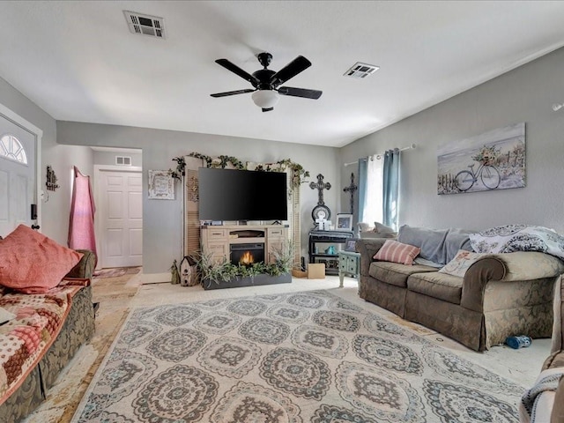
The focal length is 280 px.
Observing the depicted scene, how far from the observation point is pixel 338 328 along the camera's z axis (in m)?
2.50

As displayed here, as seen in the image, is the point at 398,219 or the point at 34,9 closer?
the point at 34,9

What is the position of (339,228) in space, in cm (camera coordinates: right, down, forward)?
(106, 31, 512)

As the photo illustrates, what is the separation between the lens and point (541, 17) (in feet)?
6.46

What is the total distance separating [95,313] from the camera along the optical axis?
2775mm

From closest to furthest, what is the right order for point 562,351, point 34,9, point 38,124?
point 562,351
point 34,9
point 38,124

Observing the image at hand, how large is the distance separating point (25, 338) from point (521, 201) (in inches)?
147

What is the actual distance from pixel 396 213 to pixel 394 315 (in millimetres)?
1717

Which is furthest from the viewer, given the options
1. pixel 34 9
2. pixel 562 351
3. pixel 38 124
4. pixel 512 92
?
pixel 38 124

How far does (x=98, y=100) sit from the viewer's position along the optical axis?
3.35 m

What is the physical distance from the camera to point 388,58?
2.48m

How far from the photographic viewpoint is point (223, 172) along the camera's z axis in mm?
4406

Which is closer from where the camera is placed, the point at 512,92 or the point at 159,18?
the point at 159,18

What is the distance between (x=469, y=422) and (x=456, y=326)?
100 cm

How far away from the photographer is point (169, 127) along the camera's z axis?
4410 mm

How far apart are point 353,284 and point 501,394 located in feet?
8.76

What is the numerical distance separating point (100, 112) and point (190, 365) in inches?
137

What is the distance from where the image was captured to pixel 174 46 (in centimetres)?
228

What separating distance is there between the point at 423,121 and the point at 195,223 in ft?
12.0

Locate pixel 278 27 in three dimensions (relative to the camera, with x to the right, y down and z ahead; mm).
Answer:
(-23, -1359, 2070)

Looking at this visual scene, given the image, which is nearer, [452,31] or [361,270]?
[452,31]

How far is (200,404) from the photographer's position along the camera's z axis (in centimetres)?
150

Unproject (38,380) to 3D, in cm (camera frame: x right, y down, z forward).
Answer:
(-129, 89, 148)
